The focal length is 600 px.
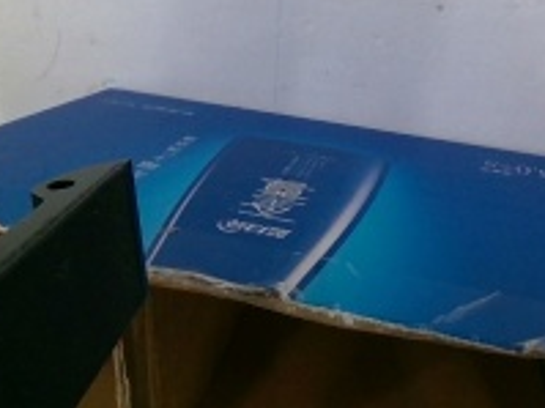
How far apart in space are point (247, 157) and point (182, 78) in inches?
3.60

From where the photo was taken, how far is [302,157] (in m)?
0.25

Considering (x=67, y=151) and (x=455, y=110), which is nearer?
(x=67, y=151)

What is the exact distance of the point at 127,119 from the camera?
0.27 meters

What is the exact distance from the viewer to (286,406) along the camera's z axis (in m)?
0.25

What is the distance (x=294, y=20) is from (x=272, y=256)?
6.12 inches

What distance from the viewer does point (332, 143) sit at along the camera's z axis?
0.27m

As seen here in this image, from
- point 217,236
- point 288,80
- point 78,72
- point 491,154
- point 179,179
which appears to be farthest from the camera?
point 78,72

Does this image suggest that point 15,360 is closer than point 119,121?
Yes

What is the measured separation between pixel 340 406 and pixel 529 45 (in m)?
0.18

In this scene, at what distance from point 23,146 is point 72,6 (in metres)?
0.11

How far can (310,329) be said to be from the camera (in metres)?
0.30

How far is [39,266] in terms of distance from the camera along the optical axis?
3.13 inches

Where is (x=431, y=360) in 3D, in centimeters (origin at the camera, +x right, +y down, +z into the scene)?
(7.5, 7.3, 27.5)

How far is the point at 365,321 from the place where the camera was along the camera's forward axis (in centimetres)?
14.5

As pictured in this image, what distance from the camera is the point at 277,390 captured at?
10.21 inches

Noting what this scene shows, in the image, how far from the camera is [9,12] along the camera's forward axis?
1.064 ft

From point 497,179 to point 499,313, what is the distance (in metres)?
0.10

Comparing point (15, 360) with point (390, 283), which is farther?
point (390, 283)

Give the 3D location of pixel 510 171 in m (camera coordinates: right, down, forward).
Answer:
(0.105, -0.014, 0.250)

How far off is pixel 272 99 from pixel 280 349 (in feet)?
0.40

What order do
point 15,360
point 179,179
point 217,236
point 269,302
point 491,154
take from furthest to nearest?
point 491,154 → point 179,179 → point 217,236 → point 269,302 → point 15,360

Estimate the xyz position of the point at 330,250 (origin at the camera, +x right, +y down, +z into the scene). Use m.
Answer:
(0.017, 0.013, 0.174)
